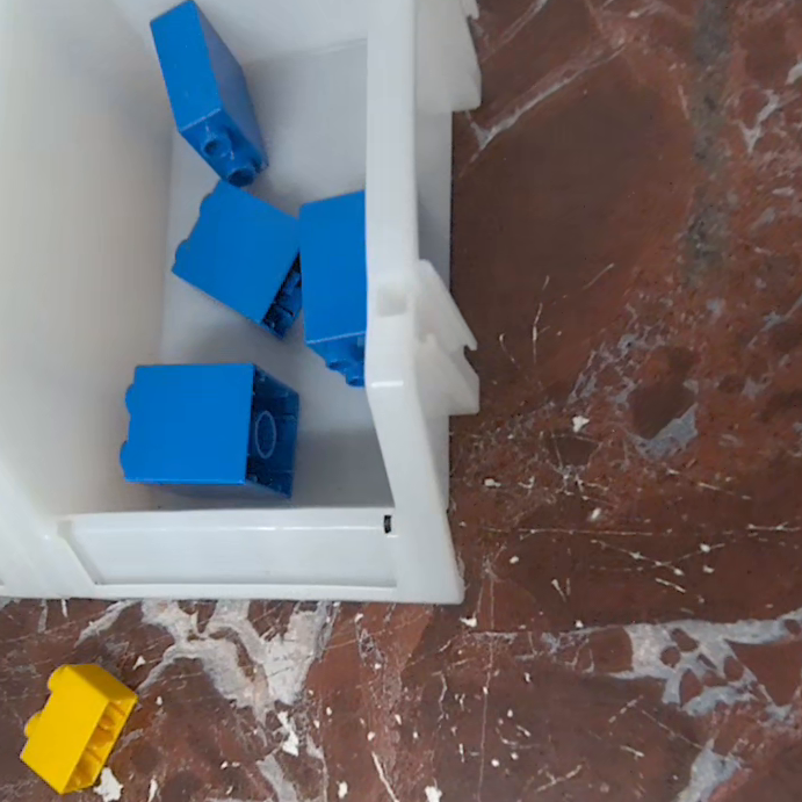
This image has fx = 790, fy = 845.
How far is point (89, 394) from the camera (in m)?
0.23
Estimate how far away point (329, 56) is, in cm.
25.9
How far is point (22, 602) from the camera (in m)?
0.27
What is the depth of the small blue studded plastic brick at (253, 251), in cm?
22.9
